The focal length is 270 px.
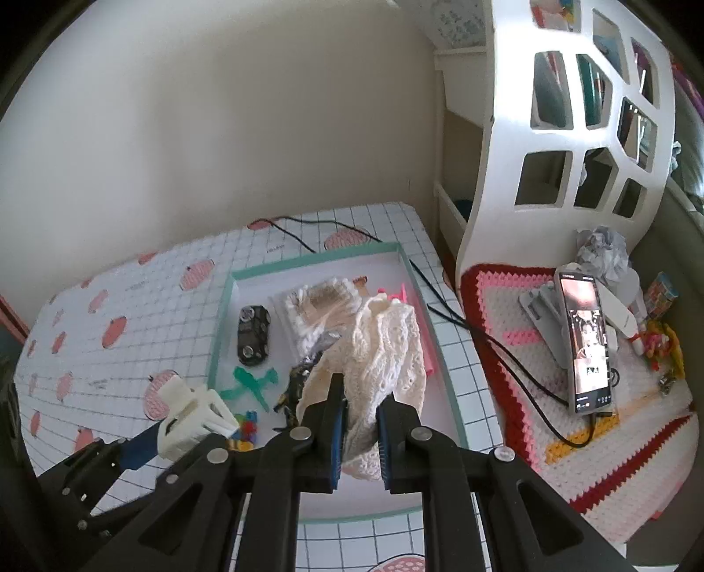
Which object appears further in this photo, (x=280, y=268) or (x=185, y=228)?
(x=185, y=228)

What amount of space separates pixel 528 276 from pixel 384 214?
254mm

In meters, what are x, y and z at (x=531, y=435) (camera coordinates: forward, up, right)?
(0.202, -0.137, 0.177)

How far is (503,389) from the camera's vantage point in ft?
0.794

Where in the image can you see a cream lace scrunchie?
(383, 347)

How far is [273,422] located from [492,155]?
329 mm

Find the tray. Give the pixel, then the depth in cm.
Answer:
(221, 317), 30.3 cm

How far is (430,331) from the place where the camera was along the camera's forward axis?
0.264m

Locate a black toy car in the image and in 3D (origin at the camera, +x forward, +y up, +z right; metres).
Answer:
(253, 336), at (0.280, -0.041, -0.111)

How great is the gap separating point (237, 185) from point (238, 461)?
543mm

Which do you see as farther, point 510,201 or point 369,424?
point 510,201

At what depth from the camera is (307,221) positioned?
1.491 ft

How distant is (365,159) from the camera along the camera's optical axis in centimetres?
47.3

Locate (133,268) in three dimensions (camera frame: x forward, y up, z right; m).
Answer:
(0.456, 0.069, -0.500)

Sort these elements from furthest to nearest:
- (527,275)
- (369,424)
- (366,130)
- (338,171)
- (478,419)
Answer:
(338,171) → (366,130) → (527,275) → (478,419) → (369,424)

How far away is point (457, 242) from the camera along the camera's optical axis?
442 millimetres

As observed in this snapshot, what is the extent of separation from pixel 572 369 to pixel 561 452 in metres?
0.091

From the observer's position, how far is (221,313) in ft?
1.003

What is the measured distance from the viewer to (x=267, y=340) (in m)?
0.302

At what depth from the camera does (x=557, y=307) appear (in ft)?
0.894
